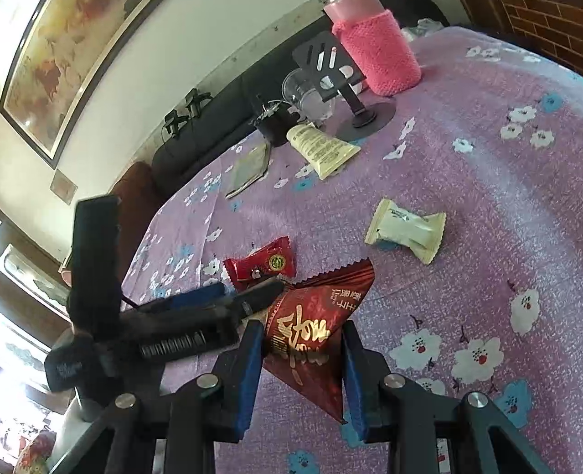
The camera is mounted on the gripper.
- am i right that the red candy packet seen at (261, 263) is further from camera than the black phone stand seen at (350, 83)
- No.
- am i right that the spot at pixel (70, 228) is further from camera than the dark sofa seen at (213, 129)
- Yes.
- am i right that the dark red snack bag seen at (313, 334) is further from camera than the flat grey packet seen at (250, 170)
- No.
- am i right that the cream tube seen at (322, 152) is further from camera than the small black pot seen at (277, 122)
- No.
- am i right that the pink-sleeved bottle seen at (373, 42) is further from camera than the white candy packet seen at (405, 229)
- Yes.
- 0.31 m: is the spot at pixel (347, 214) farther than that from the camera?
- No.
